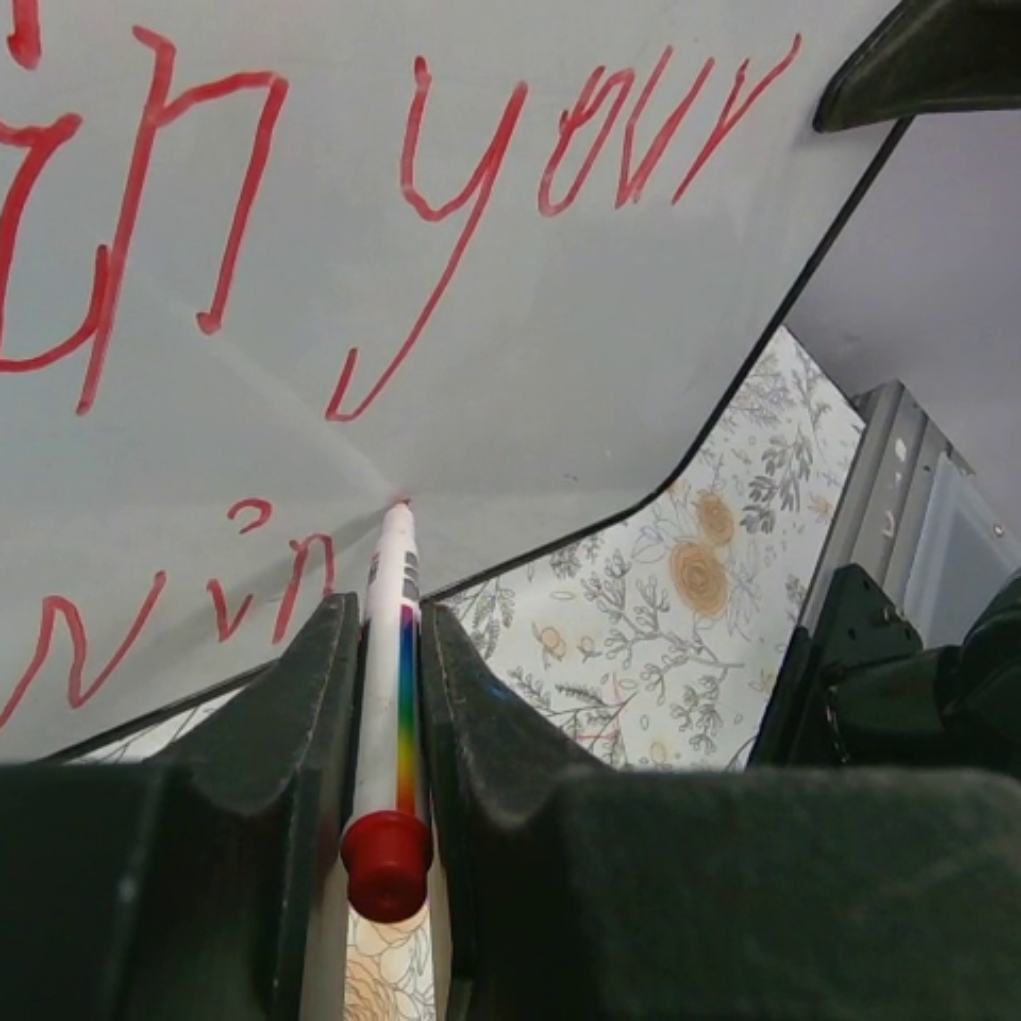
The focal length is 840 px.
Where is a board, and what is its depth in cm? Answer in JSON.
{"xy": [124, 296], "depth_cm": 12.4}
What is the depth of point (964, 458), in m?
0.61
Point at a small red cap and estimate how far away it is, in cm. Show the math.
Pixel: (388, 849)
Edge pixels: (386, 811), (386, 922)
Span in pixels = 922 - 811 = 111 px
Real span ≈ 1.1 cm
Depth = focal length * real span / span in pixels = 840 * 1.1 / 111 = 8.3 cm
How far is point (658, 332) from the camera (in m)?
0.23
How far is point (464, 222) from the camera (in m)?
0.15
